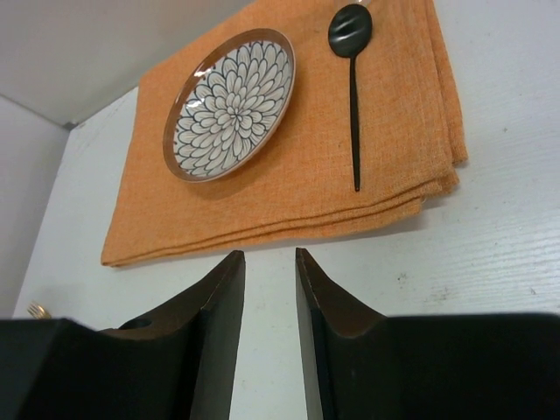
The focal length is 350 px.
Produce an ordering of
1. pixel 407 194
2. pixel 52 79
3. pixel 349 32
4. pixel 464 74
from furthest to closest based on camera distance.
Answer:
pixel 52 79
pixel 349 32
pixel 464 74
pixel 407 194

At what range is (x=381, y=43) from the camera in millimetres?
338

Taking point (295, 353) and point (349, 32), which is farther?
point (349, 32)

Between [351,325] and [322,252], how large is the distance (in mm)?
238

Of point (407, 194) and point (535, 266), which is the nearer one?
point (535, 266)

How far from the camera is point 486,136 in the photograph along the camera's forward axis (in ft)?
0.858

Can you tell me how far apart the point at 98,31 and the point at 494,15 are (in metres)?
0.597

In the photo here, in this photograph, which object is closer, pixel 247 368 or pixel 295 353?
pixel 295 353

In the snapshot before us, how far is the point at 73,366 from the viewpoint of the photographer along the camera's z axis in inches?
1.33

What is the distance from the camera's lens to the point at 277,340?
302 millimetres

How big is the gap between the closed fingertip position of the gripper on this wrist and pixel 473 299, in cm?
16.1

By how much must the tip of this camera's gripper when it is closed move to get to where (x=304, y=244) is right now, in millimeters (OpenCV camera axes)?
(26, 10, 173)

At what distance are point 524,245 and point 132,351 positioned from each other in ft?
0.830

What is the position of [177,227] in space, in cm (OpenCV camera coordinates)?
(-12.5, 1.7, 41.2)

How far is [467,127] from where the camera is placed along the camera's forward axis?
0.272m

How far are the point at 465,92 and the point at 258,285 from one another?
0.249 meters

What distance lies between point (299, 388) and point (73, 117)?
0.827 m

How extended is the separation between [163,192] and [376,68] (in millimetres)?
308

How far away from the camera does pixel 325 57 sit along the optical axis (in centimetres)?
37.8

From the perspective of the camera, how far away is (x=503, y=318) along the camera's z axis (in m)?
0.034

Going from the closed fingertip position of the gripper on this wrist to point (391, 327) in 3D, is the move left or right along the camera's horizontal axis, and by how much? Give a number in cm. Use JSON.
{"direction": "right", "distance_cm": 1.6}

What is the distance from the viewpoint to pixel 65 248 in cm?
60.8

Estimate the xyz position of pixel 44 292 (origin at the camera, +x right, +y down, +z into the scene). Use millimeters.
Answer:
(-414, 140, 597)

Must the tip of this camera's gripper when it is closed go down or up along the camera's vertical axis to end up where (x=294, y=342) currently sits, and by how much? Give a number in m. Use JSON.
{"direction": "down", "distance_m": 0.091}

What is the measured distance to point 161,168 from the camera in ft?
1.617

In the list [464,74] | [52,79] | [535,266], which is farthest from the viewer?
[52,79]

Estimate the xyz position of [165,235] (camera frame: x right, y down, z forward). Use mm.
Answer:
(-139, 28, 414)
